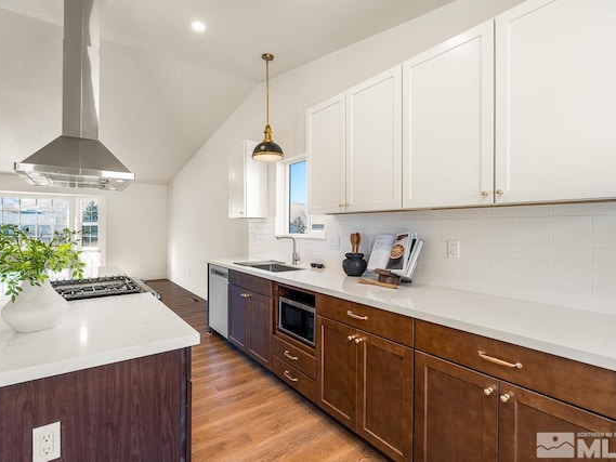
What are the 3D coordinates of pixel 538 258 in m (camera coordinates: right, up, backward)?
(1.18, -0.14, -1.69)

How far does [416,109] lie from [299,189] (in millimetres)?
1784

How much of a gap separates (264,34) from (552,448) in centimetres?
324

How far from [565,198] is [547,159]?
0.18 m

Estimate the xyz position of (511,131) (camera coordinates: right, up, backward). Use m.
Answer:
(0.92, 0.45, -1.49)

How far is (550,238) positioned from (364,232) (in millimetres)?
1248

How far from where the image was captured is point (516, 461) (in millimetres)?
1212

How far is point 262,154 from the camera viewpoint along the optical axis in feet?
9.54

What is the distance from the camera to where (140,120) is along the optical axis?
458 centimetres

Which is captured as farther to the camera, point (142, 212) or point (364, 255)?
point (142, 212)

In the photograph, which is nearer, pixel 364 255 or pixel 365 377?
pixel 365 377

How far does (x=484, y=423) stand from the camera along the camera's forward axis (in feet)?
4.28

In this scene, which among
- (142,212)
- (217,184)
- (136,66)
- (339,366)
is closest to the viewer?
(339,366)

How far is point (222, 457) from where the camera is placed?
1788 millimetres

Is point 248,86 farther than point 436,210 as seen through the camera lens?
Yes

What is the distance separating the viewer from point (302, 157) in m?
3.34

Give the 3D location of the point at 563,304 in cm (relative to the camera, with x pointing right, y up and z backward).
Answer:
(124, -36, -161)

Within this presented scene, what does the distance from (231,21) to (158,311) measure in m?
2.40

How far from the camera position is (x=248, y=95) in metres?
4.40

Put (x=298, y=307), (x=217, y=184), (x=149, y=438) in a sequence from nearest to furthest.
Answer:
(x=149, y=438), (x=298, y=307), (x=217, y=184)

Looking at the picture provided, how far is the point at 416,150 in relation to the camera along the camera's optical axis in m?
1.90

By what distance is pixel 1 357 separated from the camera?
37.6 inches

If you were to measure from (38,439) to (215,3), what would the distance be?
2.76 metres
